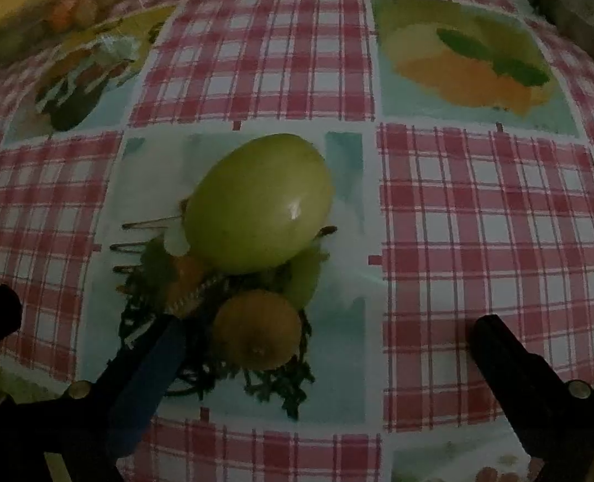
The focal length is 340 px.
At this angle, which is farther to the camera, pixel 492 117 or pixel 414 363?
pixel 492 117

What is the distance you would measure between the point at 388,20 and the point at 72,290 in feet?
0.711

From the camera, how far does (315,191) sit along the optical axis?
10.0 cm

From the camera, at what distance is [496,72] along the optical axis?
14.5cm

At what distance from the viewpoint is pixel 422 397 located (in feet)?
0.335

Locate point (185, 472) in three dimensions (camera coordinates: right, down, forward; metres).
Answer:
(-0.043, 0.086, 0.099)

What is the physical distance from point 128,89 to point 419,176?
0.160 m

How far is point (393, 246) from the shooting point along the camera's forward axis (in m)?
0.121

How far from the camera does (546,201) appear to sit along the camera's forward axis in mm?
120

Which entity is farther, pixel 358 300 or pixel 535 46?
pixel 535 46

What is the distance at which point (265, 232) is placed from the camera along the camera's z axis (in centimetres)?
9.7

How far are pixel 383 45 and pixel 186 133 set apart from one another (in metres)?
0.111

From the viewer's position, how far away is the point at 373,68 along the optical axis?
0.487 feet

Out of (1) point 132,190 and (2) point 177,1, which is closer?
(1) point 132,190

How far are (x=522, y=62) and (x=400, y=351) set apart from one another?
0.178 m

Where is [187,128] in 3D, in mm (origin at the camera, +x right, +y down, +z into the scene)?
(-52, -52, 146)

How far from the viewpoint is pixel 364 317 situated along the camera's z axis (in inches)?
4.47

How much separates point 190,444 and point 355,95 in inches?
6.32

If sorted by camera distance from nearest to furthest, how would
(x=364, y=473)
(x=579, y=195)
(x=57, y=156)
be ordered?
(x=364, y=473)
(x=579, y=195)
(x=57, y=156)

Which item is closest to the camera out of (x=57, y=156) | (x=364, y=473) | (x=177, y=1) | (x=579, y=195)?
(x=364, y=473)

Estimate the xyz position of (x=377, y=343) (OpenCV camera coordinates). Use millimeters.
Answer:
(27, 35, 110)

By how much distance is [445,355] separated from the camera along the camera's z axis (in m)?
0.106

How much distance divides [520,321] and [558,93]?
0.453 feet
